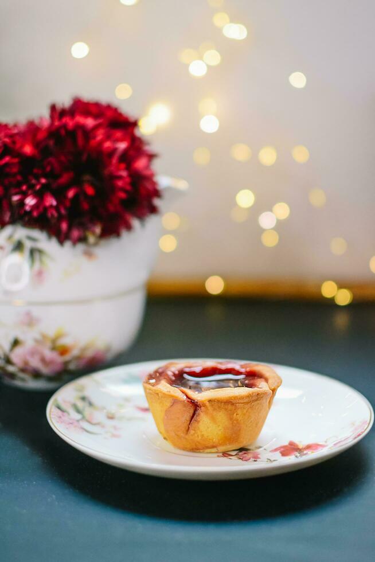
- is the golden pastry crust thinner than 0.032 meters across
A: No
B: Yes
- A
- how big is the red jam filling lengthwise
A: 0.03 meters
B: 0.06 meters
C: 0.02 meters
- B
- Estimate depth: the red jam filling.
A: 0.81 meters
B: 0.49 meters
- B
- Give me the depth of the golden pastry crust.
A: 0.45 meters
B: 0.82 meters
C: 1.49 meters
D: 2.71 meters
- A
- Tell me the distance between the golden pastry crust located at (211, 408) and the red jam filling located at (206, 376).
A: 0.32 meters
B: 0.09 meters
C: 0.17 meters
D: 0.04 meters
- D
